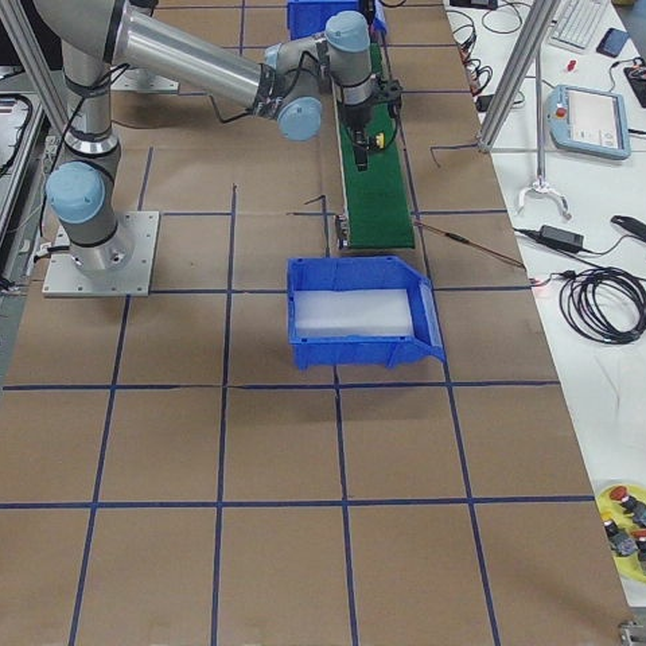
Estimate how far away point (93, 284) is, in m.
1.180
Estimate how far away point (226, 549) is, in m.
0.907
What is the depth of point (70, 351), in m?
1.103
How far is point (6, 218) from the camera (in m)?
2.174
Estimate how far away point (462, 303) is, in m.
1.154
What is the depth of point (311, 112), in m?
0.835
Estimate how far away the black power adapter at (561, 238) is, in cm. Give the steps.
Actual size ≈ 11.9 cm
Edge pixels: (539, 233), (583, 243)
Size in pixels = √((583 - 539)² + (243 - 233)²) = 45 px
Focal length ≈ 500 px
Distance = focal length · actual size / size in pixels = 500 · 11.9 / 45 = 132.2 cm
